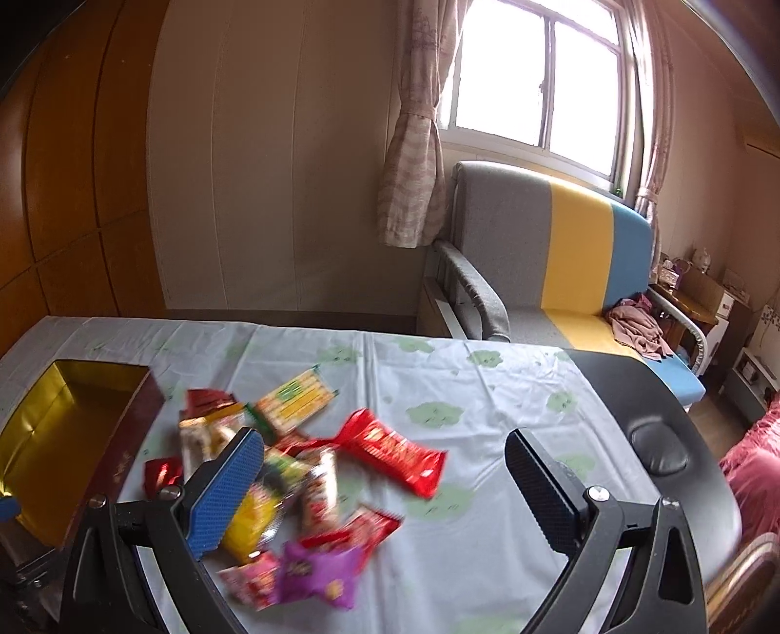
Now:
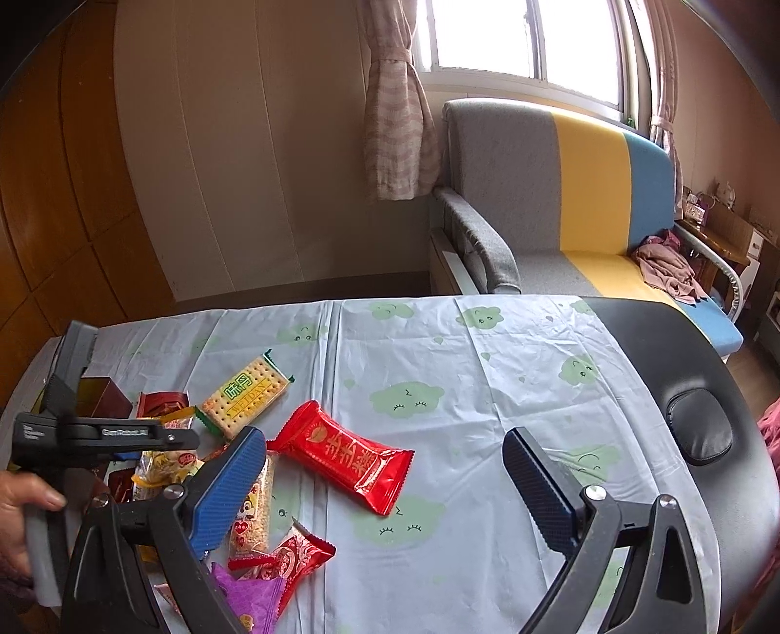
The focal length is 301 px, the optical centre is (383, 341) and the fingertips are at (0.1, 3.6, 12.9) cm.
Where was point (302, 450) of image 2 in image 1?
[361, 447]
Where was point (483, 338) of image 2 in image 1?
[489, 374]
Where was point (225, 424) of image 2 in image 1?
[279, 422]
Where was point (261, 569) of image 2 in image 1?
[338, 543]
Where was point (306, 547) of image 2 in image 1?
[376, 521]
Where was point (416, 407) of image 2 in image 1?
[443, 421]
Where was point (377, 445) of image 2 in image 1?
[420, 445]
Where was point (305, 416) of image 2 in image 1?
[361, 420]
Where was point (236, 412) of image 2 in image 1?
[289, 413]
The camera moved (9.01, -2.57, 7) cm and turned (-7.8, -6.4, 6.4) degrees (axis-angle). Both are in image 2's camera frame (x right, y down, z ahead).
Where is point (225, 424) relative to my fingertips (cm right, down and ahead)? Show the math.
In image 1: (279, 422)
Lens distortion: too large to triangulate
Estimated depth ≈ 25.5 cm
Right of the camera ≈ -15.4 cm
Down from the camera ≈ 8.1 cm
Offset = (right, down, depth) − fingertips = (-15.4, 8.1, 25.5) − (0.1, 3.6, 12.9) = (-15.5, 4.5, 12.6) cm
Between the fingers? no
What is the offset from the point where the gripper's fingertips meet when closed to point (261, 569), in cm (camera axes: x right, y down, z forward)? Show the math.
In image 1: (338, 543)
Lens distortion: too large to triangulate
Estimated depth ≈ 15.4 cm
Right of the camera ≈ -8.7 cm
Down from the camera ≈ 16.3 cm
Offset = (right, down, depth) − fingertips = (-8.7, 16.3, 15.4) − (0.1, 3.6, 12.9) = (-8.8, 12.7, 2.5) cm
Between the fingers? no
